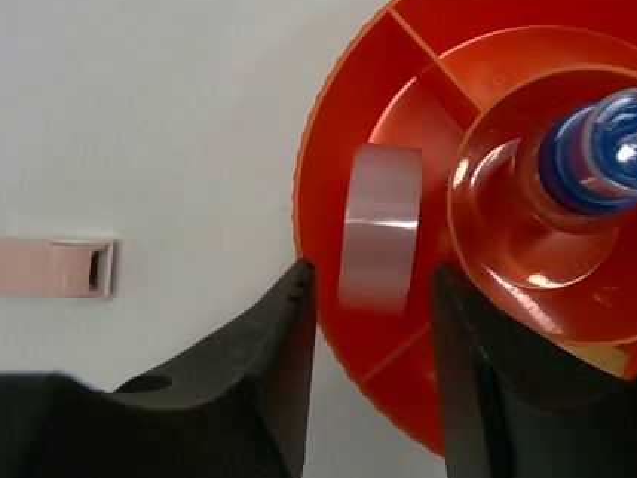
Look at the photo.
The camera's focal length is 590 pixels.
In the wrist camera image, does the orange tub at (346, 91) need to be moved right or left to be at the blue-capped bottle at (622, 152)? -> Right.
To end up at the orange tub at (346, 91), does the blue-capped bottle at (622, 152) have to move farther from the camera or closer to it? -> Farther.
